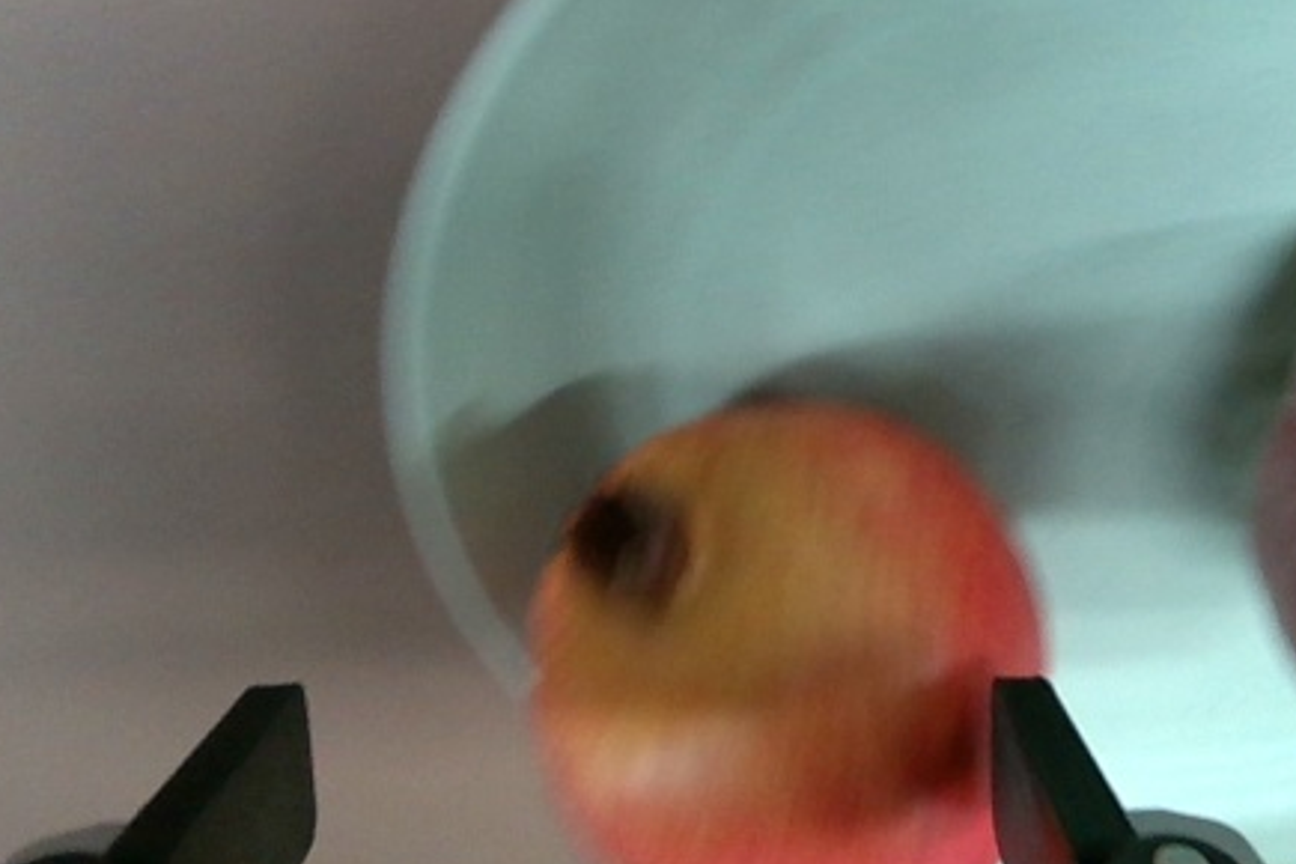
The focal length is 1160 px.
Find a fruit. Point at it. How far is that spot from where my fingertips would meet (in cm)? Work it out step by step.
Where the fingertips would meet: pixel (652, 704), depth ~ 16.4 cm
Fruit: pixel (785, 609), depth ~ 14.5 cm
Forward = object depth - fingertip depth = 14.5 - 16.4 = -1.9 cm
Right of the fingertips ~ 1.8 cm
Down from the fingertips ~ -1.9 cm
Distance = sqrt(forward**2 + right**2 + down**2) = sqrt((-1.9)**2 + 1.8**2 + (-1.9)**2) = 3.2 cm
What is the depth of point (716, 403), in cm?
19.3
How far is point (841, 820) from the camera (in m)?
0.142
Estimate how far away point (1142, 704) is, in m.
0.213
